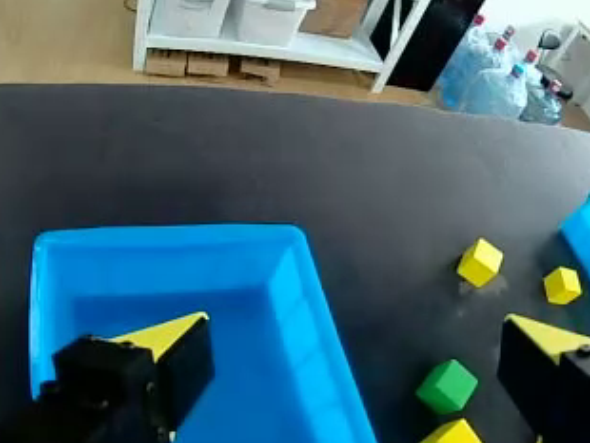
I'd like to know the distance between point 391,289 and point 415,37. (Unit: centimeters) 170.8
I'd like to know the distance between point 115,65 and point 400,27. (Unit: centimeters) 126.8
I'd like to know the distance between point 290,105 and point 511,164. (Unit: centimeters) 32.8
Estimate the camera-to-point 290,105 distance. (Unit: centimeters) 44.0
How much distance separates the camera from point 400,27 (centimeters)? 160.0
